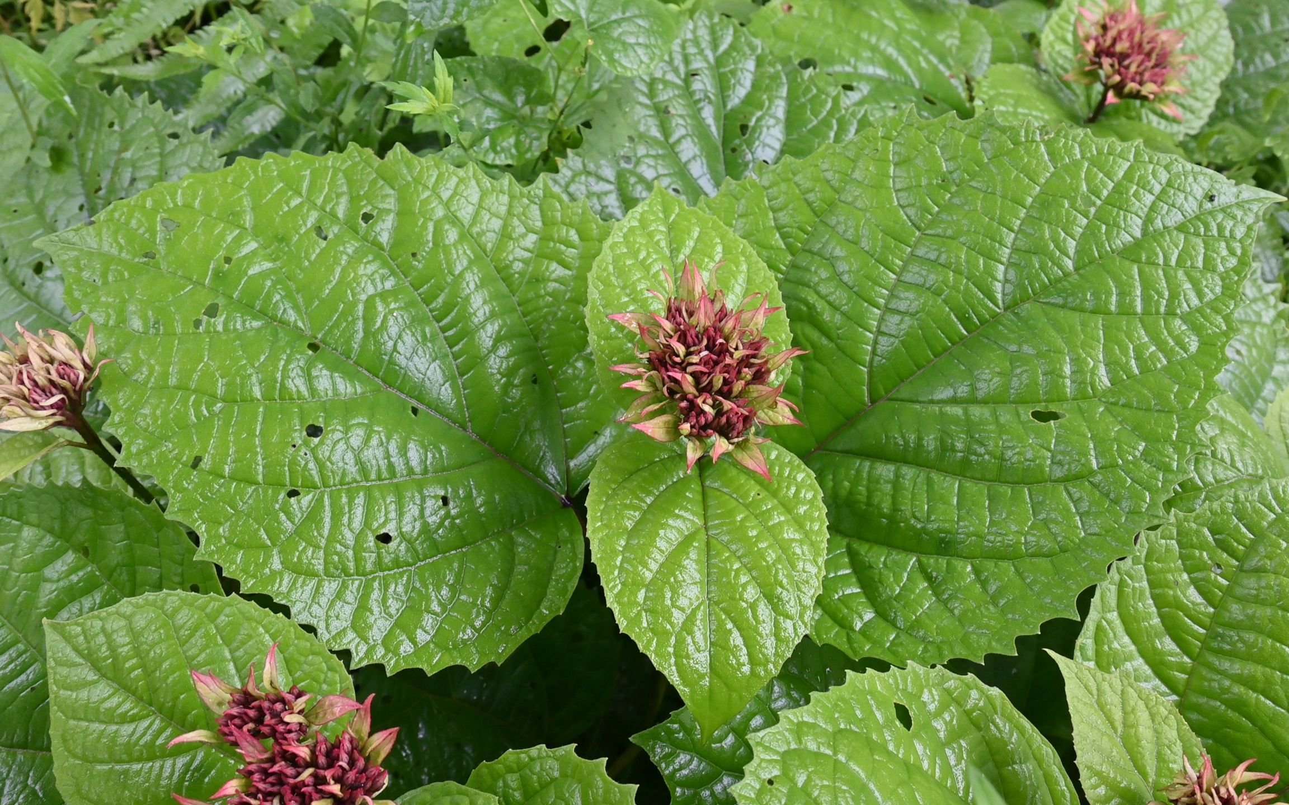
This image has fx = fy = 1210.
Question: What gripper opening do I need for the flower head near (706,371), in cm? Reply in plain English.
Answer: The flower head near (706,371) measures 6.0 centimetres across.

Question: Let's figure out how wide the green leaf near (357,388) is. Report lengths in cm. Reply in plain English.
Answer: The breadth of the green leaf near (357,388) is about 17.9 centimetres.

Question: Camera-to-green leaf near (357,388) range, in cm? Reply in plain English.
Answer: The green leaf near (357,388) sits 43.3 centimetres from the camera.

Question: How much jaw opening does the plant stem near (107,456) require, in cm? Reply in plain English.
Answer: Edge to edge, the plant stem near (107,456) spans 0.4 centimetres.

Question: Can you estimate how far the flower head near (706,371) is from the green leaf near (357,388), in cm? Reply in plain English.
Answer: The vector from the green leaf near (357,388) to the flower head near (706,371) has a length of 13.5 centimetres.

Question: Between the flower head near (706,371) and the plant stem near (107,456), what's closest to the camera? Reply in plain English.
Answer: Looking at the flower head near (706,371) and the plant stem near (107,456), what sits nearer the lens is the flower head.

